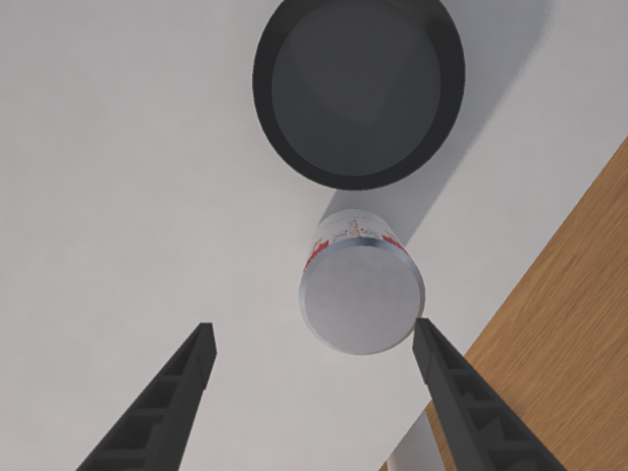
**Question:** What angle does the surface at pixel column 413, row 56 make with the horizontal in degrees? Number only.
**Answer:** 0

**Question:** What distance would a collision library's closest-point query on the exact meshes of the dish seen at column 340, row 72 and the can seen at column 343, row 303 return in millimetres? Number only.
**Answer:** 18

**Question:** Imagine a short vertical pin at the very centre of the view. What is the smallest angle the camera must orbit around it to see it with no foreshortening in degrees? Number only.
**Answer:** 76

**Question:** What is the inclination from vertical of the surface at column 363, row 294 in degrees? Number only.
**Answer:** 90

